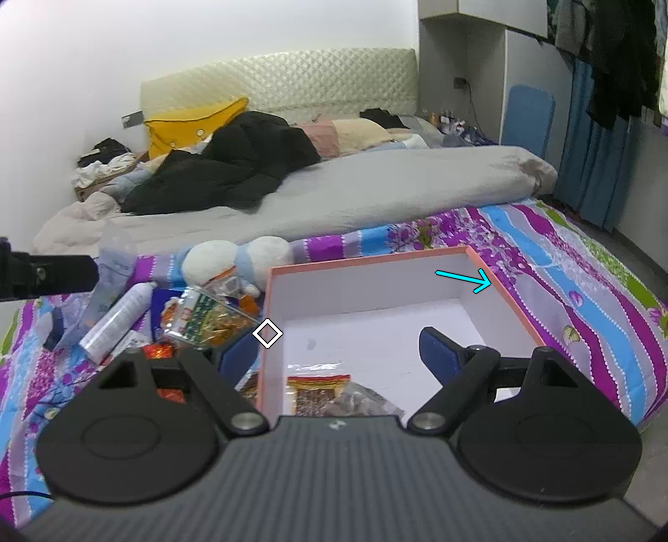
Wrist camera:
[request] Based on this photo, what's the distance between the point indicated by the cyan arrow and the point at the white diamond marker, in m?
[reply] approx 0.332 metres
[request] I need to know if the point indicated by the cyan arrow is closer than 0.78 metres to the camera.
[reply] yep
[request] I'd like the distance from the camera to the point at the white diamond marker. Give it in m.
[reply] It's about 0.384 metres away.
